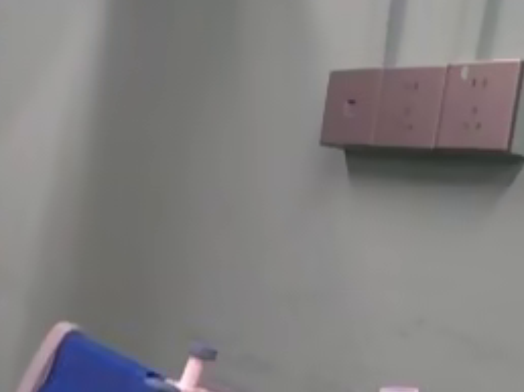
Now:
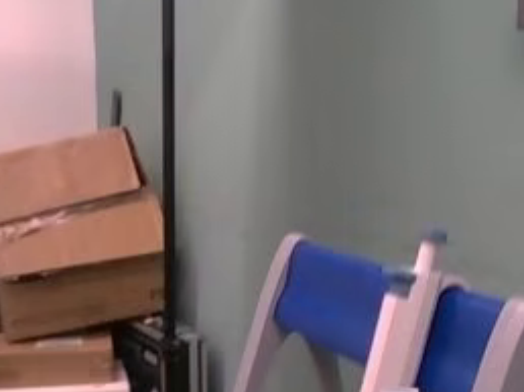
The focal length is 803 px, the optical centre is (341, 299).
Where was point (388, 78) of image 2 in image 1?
[193, 167]
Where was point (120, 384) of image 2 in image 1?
out of view
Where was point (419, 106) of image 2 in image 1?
[220, 200]
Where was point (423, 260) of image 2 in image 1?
[189, 375]
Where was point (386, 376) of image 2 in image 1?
out of view
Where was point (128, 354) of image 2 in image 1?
out of view
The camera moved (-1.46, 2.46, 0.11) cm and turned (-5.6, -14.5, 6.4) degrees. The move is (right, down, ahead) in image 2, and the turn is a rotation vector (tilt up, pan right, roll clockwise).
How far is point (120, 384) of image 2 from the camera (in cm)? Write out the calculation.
In image 1: out of view, so can't triangulate
Depth by eye ≈ 180.2 cm
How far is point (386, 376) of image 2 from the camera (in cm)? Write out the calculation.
In image 1: out of view, so can't triangulate
Depth by eye ≈ 47.3 cm
